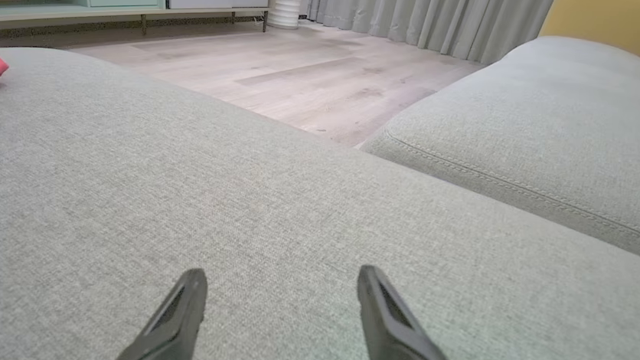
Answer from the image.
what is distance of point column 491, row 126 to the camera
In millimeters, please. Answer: Around 486 millimeters.
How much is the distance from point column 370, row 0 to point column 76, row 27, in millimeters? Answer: My estimate is 2417 millimeters.
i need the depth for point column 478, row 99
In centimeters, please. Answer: It's about 57.9 centimeters away.
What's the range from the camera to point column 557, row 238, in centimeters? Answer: Maybe 23.5 centimeters.
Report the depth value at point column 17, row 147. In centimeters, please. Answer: 19.7 centimeters from the camera.
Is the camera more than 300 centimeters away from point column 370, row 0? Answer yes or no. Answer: yes
